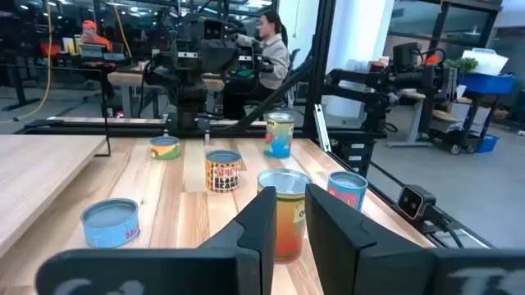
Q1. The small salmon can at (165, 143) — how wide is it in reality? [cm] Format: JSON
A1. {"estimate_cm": 6.1}

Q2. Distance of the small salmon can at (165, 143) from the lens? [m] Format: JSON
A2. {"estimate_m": 0.593}

